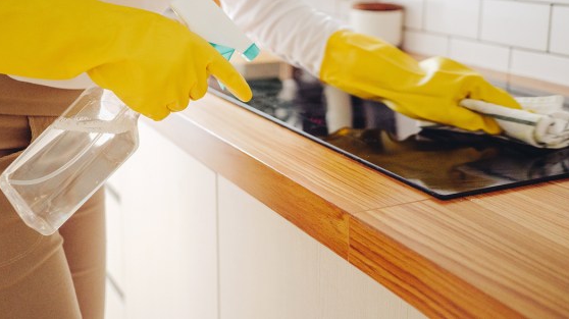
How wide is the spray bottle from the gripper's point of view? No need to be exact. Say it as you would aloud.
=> eight centimetres
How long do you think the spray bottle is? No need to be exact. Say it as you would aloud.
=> thirty centimetres
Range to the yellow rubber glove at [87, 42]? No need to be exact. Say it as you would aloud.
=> ninety-three centimetres
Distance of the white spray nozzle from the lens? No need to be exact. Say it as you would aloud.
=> one hundred centimetres
